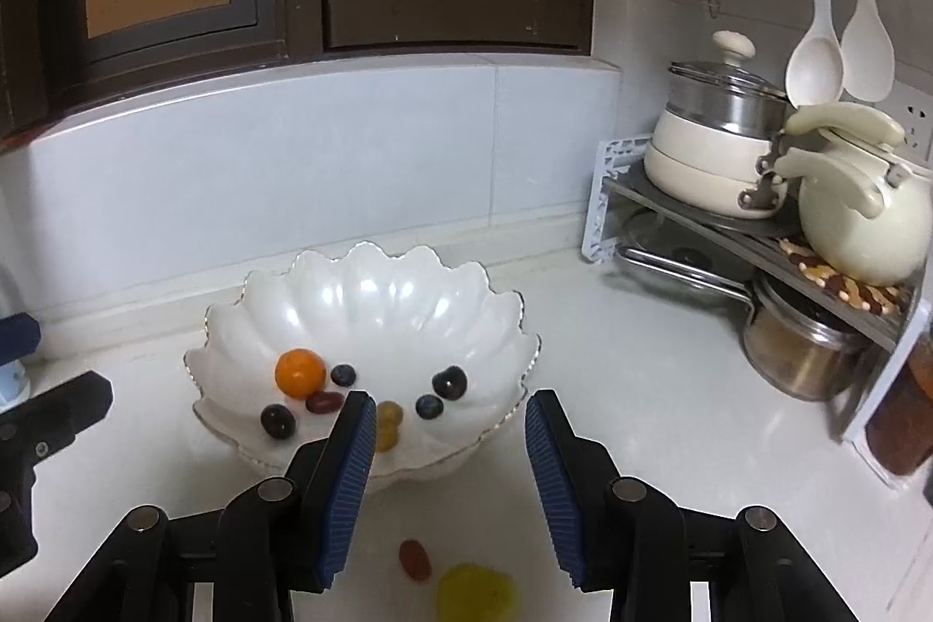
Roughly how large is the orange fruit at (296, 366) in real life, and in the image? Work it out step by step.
Physical span ~ 4.1 cm
Opposite edges: (287, 351), (312, 393)
Span in pixels = sqrt((312 - 287)**2 + (393 - 351)**2) = 49 px
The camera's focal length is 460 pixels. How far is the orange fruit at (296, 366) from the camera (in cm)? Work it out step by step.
Depth = focal length * physical span / span in pixels = 460 * 4.1 / 49 = 38.5 cm
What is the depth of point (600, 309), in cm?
50.4
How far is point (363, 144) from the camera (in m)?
0.455
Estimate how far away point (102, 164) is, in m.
0.346
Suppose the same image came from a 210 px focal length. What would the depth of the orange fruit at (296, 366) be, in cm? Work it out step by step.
Depth = focal length * physical span / span in pixels = 210 * 4.1 / 49 = 17.6 cm
